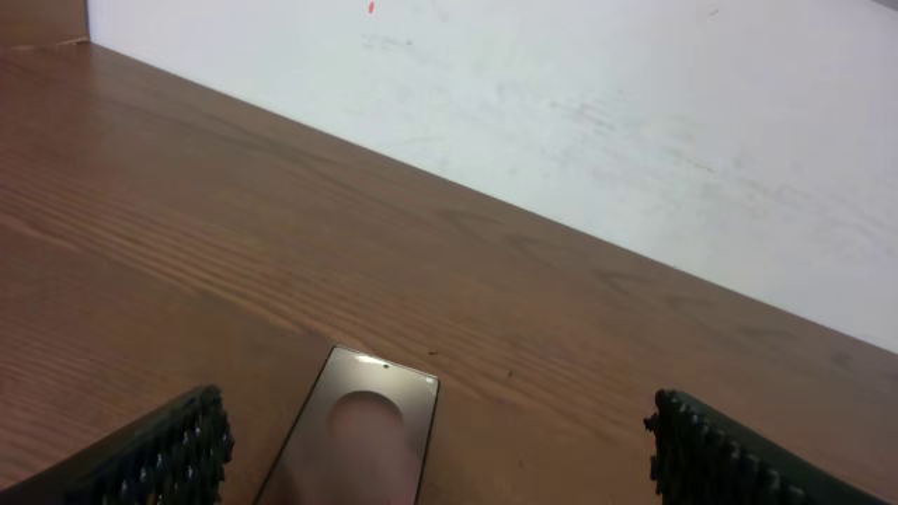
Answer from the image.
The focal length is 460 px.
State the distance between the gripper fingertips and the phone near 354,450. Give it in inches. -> 7.4 in
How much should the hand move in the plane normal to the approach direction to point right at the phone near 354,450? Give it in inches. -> left: 2.2 in and down: 5.6 in
